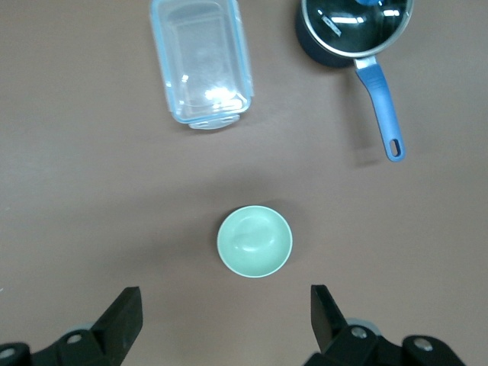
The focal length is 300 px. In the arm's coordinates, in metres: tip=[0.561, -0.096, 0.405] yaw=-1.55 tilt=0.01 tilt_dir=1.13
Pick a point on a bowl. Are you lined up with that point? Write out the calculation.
Bowl: pixel (255, 239)
Where the gripper would land: (239, 190)
Offset right in the picture ≈ 0.029 m
Offset up in the picture ≈ -0.099 m
Picture right, in the arm's axes = (cos(yaw), sin(yaw)) = (cos(-1.55), sin(-1.55)) = (0.021, -1.000)
Picture up, in the arm's axes = (-sin(yaw), cos(yaw)) = (1.000, 0.021)
Move = offset right × picture right + offset up × picture up = 0.029 × (0.021, -1.000) + (-0.099) × (1.000, 0.021) = (-0.098, -0.031) m
Target = tip + move = (0.561, -0.096) + (-0.098, -0.031) = (0.463, -0.127) m
Length of the move = √((-0.098)² + (-0.031)²) = 0.103 m
Lined up (within 0.02 m)? 0.103 ≥ 0.02, so no
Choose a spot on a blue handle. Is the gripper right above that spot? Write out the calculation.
Blue handle: pixel (371, 75)
Where the gripper would land: (239, 190)
Offset right in the picture ≈ 0.217 m
Offset up in the picture ≈ 0.194 m
Picture right, in the arm's axes = (cos(yaw), sin(yaw)) = (cos(-1.55), sin(-1.55)) = (0.021, -1.000)
Picture up, in the arm's axes = (-sin(yaw), cos(yaw)) = (1.000, 0.021)
Move = offset right × picture right + offset up × picture up = 0.217 × (0.021, -1.000) + 0.194 × (1.000, 0.021) = (0.199, -0.213) m
Target = tip + move = (0.561, -0.096) + (0.199, -0.213) = (0.760, -0.309) m
Length of the move = √(0.199² + (-0.213)²) = 0.291 m
Lined up (within 0.02 m)? 0.291 ≥ 0.02, so no
